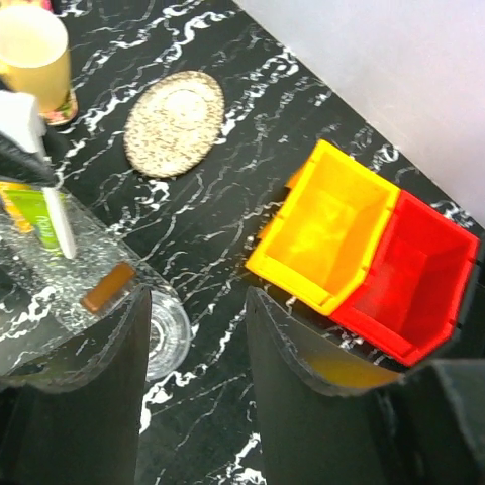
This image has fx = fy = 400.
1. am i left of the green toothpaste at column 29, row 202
nope
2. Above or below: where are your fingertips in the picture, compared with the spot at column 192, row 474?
In the picture, the fingertips are above the spot at column 192, row 474.
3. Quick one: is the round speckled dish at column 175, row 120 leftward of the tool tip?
yep
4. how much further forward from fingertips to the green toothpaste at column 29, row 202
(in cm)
Around 16.2 centimetres forward.
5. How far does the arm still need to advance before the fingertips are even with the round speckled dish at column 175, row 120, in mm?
The round speckled dish at column 175, row 120: 402 millimetres.
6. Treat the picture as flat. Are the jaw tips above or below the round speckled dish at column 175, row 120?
In the picture, the jaw tips are below the round speckled dish at column 175, row 120.
